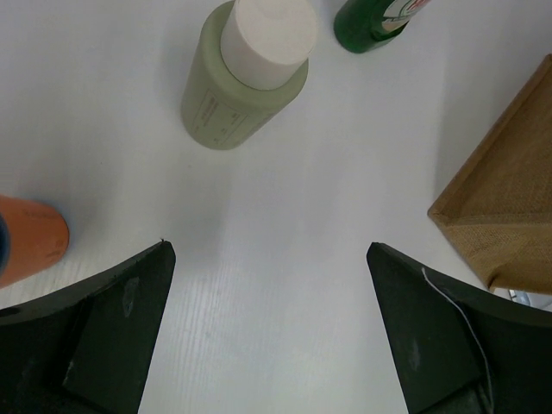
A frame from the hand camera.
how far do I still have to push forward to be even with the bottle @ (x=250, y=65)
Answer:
To be level with the bottle @ (x=250, y=65), the gripper must still advance 0.091 metres.
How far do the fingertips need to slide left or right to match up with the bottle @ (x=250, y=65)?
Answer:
Seen from the wrist camera, the bottle @ (x=250, y=65) is offset from the fingertips by 0.013 metres to the left.
